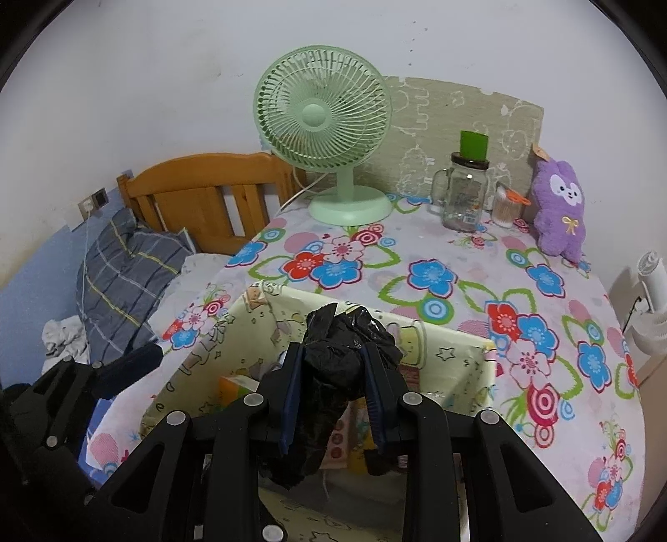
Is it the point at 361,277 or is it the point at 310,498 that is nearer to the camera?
the point at 310,498

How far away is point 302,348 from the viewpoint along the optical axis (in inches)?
4.57

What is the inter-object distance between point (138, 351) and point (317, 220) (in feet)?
1.387

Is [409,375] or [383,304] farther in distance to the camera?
[383,304]

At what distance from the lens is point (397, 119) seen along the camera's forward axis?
1.525 feet

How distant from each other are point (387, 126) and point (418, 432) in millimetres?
391

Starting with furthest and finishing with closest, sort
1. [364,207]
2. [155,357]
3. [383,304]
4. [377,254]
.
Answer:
[364,207] > [377,254] > [383,304] > [155,357]

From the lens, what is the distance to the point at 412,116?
449 millimetres

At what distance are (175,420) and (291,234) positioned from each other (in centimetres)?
42.8

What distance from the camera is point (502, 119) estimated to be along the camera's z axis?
0.368m

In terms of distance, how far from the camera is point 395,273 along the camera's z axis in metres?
0.362

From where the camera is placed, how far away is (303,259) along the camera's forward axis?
403 mm

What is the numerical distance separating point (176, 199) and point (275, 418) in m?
0.980

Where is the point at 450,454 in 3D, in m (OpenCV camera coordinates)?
(0.031, 0.044, 0.051)

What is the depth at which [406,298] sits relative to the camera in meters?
0.323

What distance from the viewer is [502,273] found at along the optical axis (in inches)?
13.57

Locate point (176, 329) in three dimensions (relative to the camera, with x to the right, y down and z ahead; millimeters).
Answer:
(-214, 61, 307)
